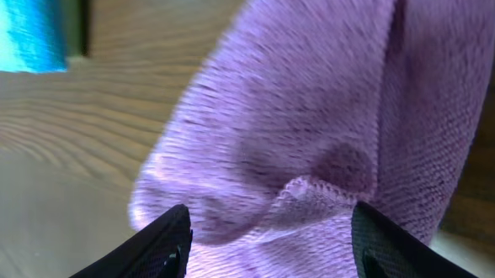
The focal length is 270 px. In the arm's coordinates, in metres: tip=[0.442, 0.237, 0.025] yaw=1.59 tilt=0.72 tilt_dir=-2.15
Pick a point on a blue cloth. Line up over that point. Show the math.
Blue cloth: at (32, 46)
Where the gripper would land: (294, 210)
Error right in the image ≈ -0.228 m
Error up in the image ≈ 0.090 m
Image right, in the arm's axes = (cos(yaw), sin(yaw)) = (cos(1.59), sin(1.59)) = (-0.019, 1.000)
Image up, in the arm's axes = (-sin(yaw), cos(yaw)) = (-1.000, -0.019)
Move = error right × image right + error up × image up = -0.228 × (-0.019, 1.000) + 0.090 × (-1.000, -0.019) = (-0.086, -0.230) m
Target = tip + move = (0.442, 0.237) + (-0.086, -0.230) = (0.356, 0.007) m
Distance to move = √((-0.086)² + (-0.230)²) = 0.246 m
Lined up before the move (within 0.02 m)? 0.246 ≥ 0.02, so no
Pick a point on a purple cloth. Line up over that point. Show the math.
Purple cloth: at (324, 119)
Where the gripper would land: (294, 210)
Error right in the image ≈ 0.008 m
Error up in the image ≈ 0.036 m
Image right, in the arm's axes = (cos(yaw), sin(yaw)) = (cos(1.59), sin(1.59)) = (-0.019, 1.000)
Image up, in the arm's axes = (-sin(yaw), cos(yaw)) = (-1.000, -0.019)
Move = error right × image right + error up × image up = 0.008 × (-0.019, 1.000) + 0.036 × (-1.000, -0.019) = (-0.036, 0.007) m
Target = tip + move = (0.442, 0.237) + (-0.036, 0.007) = (0.406, 0.244) m
Distance to move = √((-0.036)² + 0.007²) = 0.037 m
Lined up before the move (within 0.02 m)? 0.037 ≥ 0.02, so no
